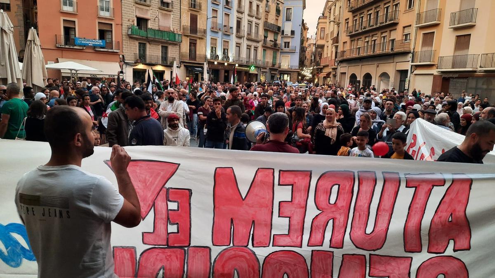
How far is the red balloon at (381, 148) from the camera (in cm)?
406.6
